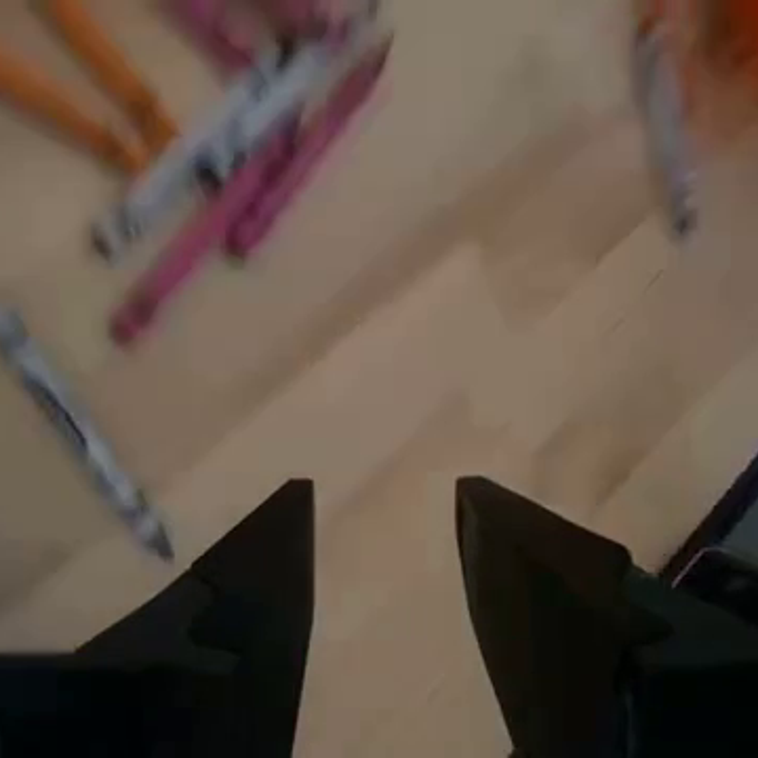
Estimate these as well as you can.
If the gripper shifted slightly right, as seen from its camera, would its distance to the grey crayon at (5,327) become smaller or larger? Larger
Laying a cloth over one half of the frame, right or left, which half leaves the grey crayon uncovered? Right
